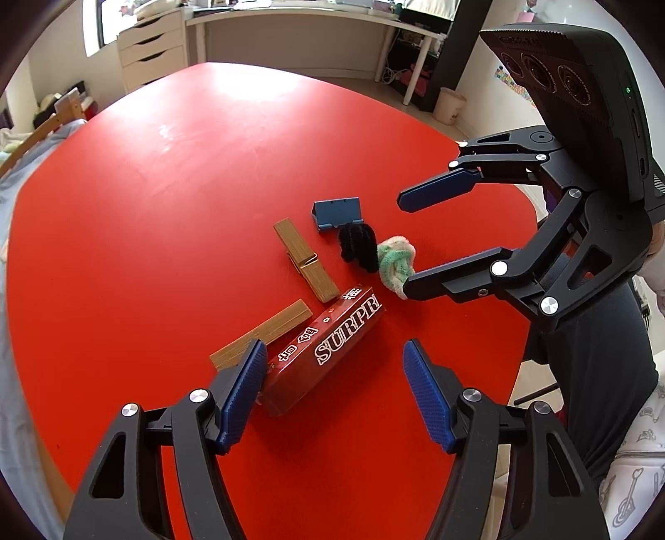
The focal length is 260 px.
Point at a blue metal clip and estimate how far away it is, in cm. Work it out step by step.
Pixel: (339, 212)
Endpoints: (313, 217), (360, 209)
Size in pixels = sqrt((360 - 313)^2 + (217 - 209)^2) = 48 px
Physical size ≈ 3.3 cm
Depth = focal length * physical size / size in pixels = 260 * 3.3 / 48 = 17.9 cm
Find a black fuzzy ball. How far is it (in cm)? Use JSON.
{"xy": [357, 245], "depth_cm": 14.7}
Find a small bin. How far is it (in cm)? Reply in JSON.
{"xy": [449, 106], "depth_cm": 124.1}
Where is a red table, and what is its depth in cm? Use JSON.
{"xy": [166, 207], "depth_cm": 16.4}
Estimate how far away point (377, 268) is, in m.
0.153
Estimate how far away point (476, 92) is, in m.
1.113
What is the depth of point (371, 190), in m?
0.199
